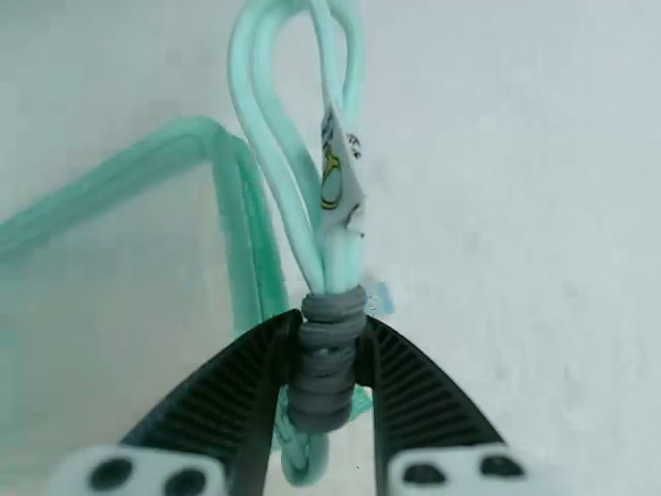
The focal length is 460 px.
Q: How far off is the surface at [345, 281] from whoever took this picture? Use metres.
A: Looks like 0.127 m.
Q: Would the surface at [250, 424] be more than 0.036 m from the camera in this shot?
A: yes
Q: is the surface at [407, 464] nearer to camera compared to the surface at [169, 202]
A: yes
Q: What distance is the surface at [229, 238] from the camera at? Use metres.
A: 0.253 m from the camera.
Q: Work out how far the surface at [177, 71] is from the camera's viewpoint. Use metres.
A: Its depth is about 0.264 m.
